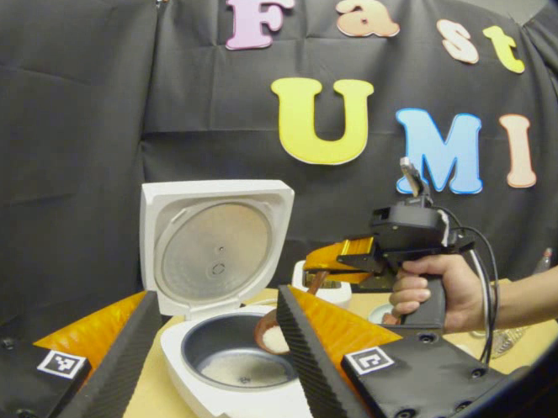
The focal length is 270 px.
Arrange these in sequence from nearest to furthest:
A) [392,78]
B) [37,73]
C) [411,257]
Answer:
[411,257] < [37,73] < [392,78]

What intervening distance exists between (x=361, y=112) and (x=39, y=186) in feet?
3.40

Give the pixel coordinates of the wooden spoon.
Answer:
[273,329]

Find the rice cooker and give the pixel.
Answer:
(229, 409)

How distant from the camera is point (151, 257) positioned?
31.5 centimetres

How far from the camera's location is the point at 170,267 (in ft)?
1.16

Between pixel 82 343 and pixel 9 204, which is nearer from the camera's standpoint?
pixel 82 343

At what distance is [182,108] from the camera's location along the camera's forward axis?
2.927ft

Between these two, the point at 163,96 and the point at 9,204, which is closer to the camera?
the point at 9,204

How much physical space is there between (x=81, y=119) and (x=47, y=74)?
20.7 cm

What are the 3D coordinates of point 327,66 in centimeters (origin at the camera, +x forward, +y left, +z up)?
(83.8, -20.8, 56.5)

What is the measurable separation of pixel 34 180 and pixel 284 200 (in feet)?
2.13

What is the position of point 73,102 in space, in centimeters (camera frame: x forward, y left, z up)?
(56.8, 60.3, 35.9)

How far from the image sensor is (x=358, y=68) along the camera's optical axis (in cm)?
82.1

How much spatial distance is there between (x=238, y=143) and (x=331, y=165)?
331 millimetres

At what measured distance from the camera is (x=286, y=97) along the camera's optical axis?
0.86 metres

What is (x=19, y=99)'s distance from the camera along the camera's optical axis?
1.280 ft

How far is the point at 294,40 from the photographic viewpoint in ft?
2.76

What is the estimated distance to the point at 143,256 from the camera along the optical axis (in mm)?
313
